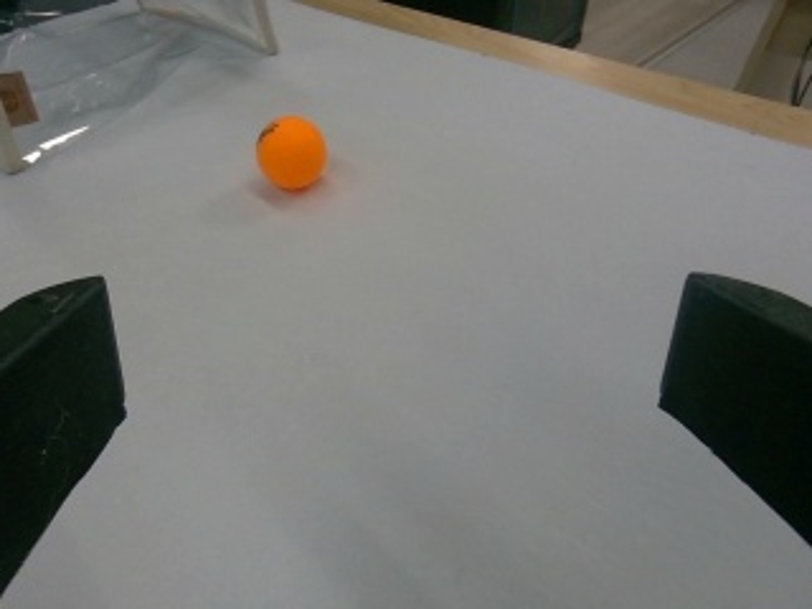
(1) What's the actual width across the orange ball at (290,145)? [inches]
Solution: 1.5
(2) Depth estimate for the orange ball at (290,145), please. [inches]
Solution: 11.8
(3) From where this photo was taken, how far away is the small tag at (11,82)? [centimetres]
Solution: 33.5
